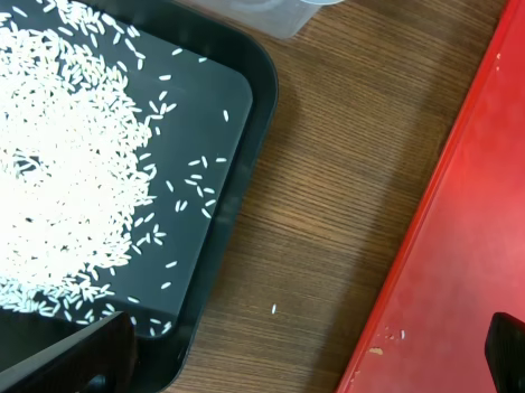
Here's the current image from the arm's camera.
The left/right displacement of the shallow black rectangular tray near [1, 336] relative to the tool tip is 6.4in to the left.
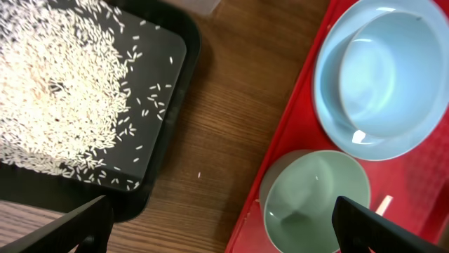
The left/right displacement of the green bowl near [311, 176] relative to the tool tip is 4.1in to the right.
